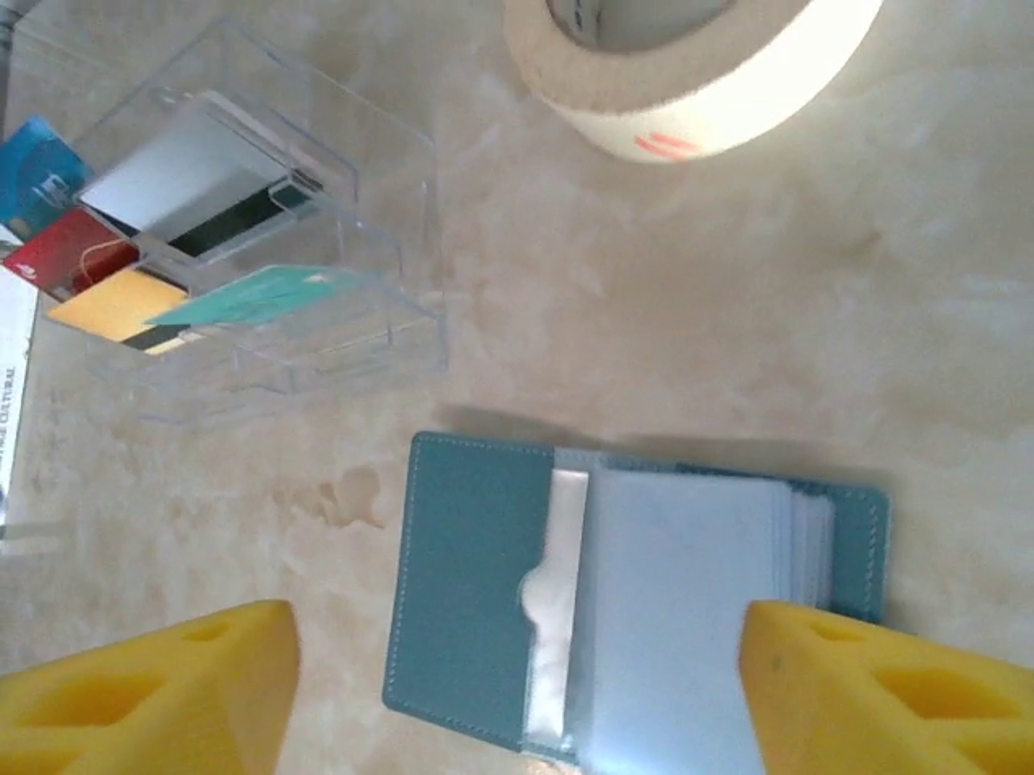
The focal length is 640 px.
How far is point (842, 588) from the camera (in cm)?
16.6
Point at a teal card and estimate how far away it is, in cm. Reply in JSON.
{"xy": [275, 291], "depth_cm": 23.6}
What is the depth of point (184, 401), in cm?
37.0
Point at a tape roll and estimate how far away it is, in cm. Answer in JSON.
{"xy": [687, 97], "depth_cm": 17.4}
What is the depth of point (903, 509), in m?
0.166
